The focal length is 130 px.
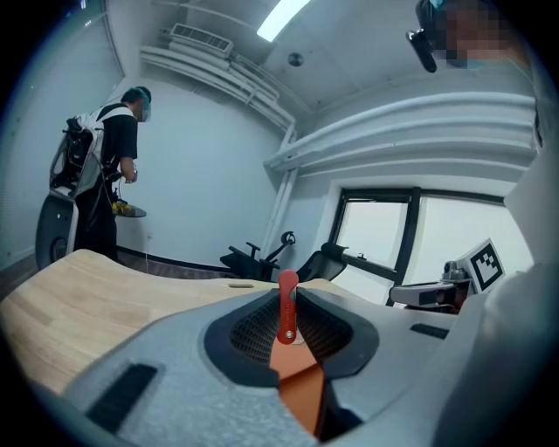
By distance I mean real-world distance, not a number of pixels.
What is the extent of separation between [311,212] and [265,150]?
133.9 centimetres

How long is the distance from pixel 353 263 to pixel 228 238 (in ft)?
5.74

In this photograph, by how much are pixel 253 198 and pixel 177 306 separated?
76.31 inches

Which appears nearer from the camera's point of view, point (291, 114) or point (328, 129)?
point (328, 129)

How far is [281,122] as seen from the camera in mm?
1821

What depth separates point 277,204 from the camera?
77.78 inches

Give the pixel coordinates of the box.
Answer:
[300, 394]

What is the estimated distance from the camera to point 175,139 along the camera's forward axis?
50.65 inches

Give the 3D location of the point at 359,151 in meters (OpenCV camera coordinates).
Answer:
(0.783, -0.746, 1.144)

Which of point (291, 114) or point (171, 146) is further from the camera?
point (291, 114)

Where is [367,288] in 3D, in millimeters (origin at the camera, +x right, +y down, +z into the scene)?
(884, 678, 1169)

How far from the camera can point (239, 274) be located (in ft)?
4.52

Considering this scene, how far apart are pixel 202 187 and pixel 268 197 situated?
1.06 m

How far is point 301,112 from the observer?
202.9 centimetres

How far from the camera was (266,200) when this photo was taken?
2.23 meters

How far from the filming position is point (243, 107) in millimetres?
1709

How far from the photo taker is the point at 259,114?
1.89 m

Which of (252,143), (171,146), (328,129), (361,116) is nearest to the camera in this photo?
(361,116)

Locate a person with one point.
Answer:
(108, 174)
